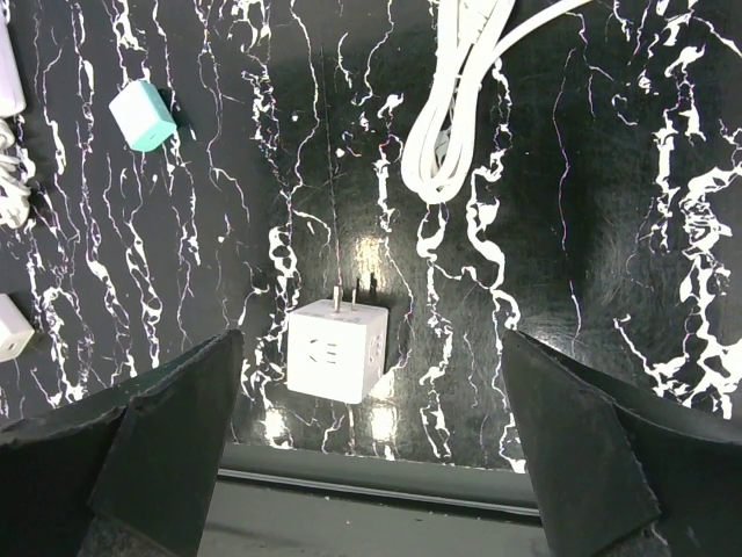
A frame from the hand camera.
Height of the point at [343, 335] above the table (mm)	58
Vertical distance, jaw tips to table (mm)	204
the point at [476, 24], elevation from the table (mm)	27
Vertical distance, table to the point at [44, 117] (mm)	0
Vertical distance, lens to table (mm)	340
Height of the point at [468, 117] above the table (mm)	24
